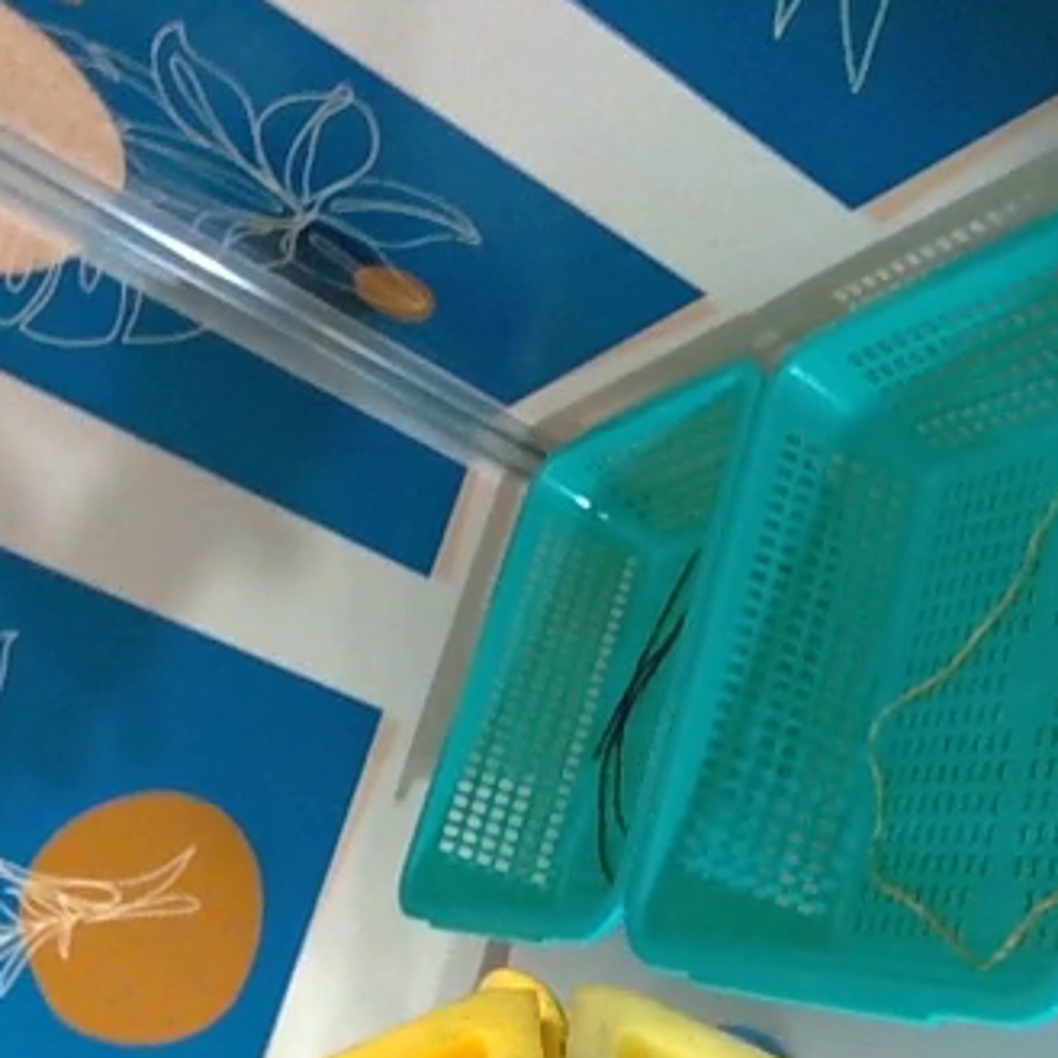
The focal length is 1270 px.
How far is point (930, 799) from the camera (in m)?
0.617
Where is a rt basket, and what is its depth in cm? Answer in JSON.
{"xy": [516, 857], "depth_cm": 86.2}
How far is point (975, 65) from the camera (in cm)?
55.9
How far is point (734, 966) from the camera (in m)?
0.532
